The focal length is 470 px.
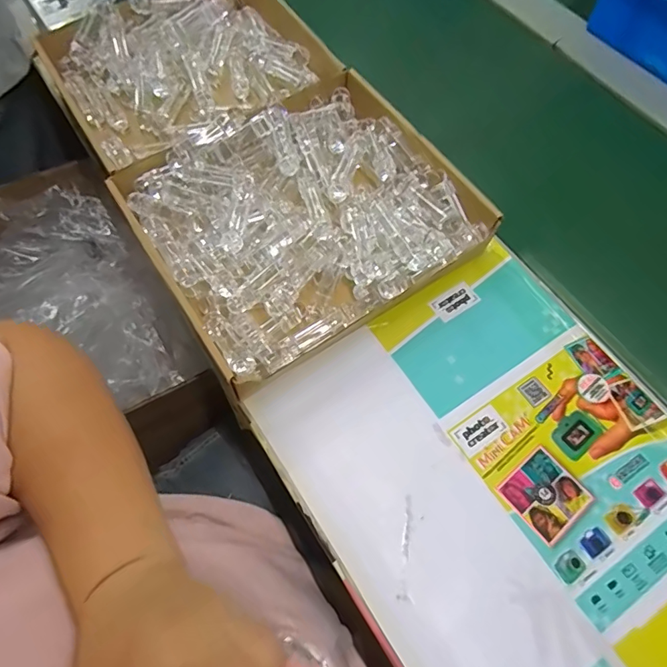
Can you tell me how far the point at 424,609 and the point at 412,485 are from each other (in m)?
0.095

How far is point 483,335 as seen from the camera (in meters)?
0.484

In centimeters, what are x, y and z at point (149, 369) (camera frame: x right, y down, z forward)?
(-26.8, 5.2, 67.9)

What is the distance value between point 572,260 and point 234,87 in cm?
72.5

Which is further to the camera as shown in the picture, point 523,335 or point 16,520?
point 523,335

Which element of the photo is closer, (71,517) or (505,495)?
(71,517)

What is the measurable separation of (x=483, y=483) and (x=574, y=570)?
9.6 cm

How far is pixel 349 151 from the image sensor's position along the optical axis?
526 millimetres

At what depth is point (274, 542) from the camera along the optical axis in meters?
0.504

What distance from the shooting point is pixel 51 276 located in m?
0.664

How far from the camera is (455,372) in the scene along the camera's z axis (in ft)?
1.537

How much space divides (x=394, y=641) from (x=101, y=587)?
23.9 cm

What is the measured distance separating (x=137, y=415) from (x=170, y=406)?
3.9 cm

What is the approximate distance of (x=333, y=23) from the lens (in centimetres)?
101.0

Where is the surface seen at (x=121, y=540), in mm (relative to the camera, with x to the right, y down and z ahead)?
(-120, 117, 264)

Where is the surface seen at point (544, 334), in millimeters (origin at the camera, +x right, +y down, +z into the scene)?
(213, 1, 482)

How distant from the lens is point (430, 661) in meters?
0.370

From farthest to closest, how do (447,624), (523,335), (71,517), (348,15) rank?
(348,15)
(523,335)
(447,624)
(71,517)

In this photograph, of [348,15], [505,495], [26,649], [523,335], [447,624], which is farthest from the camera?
[348,15]

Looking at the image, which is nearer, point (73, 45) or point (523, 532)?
point (523, 532)

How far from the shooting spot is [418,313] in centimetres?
49.2

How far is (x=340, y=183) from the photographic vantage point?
50.9 cm

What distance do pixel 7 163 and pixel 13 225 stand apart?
299 mm
